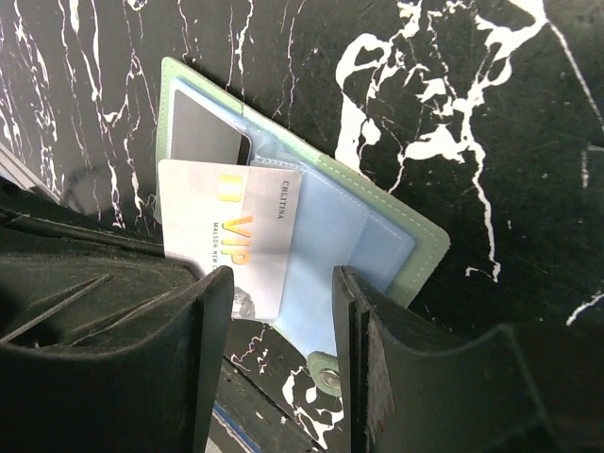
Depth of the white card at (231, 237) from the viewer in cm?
15.9 cm

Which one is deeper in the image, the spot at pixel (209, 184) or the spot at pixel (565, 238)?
The spot at pixel (209, 184)

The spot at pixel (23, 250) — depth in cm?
13.4 cm

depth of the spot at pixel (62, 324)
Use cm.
16.0 cm

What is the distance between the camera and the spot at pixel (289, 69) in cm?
14.3 cm

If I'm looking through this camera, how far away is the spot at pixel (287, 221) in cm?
15.8 cm

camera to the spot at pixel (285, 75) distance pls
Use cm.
14.5 cm

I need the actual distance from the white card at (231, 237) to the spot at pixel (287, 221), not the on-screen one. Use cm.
2.5 cm

